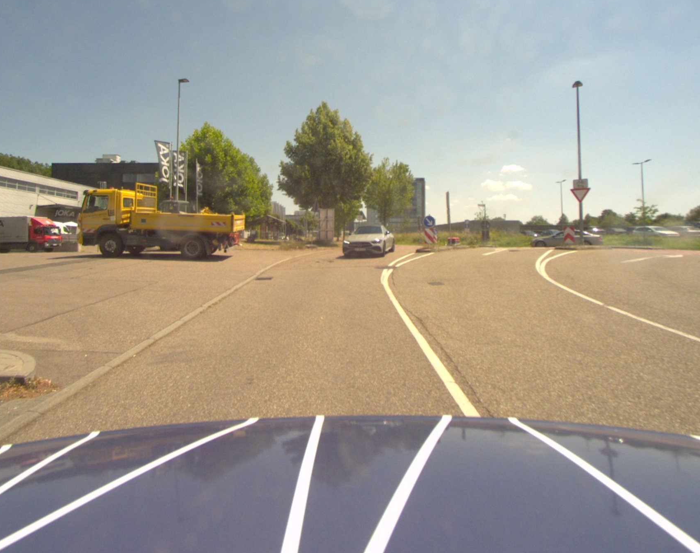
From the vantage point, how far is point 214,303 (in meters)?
8.00

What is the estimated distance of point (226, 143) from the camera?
3416cm

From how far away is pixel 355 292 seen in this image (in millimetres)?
9328

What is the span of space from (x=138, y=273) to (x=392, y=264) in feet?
29.3

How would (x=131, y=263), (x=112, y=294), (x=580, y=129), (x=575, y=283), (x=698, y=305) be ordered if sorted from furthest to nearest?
(x=580, y=129) → (x=131, y=263) → (x=575, y=283) → (x=112, y=294) → (x=698, y=305)

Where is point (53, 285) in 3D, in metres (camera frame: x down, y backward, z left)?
(0.24, -8.97, 7.51)

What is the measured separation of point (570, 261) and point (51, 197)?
58053 mm

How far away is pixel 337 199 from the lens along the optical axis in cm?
2908

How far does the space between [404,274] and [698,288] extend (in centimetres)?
679

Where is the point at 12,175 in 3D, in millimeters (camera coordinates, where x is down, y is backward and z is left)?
(-11628, -39800, 39742)

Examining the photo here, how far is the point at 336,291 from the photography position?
30.5ft

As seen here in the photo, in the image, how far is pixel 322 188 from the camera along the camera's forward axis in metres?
24.2

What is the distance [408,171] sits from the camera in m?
41.8

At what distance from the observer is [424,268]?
44.2ft

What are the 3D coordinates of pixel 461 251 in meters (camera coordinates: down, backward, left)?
(-1.28, -19.15, -5.41)

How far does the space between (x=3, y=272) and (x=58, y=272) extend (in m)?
1.49

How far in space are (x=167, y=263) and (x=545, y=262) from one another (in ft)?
46.0

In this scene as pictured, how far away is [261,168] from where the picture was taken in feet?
145

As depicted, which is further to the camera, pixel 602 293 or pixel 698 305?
pixel 602 293

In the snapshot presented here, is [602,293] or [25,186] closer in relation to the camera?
[602,293]

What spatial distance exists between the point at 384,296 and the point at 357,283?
82.4 inches

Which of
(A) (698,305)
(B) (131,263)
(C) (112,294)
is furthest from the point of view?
(B) (131,263)

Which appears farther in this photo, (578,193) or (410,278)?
(578,193)
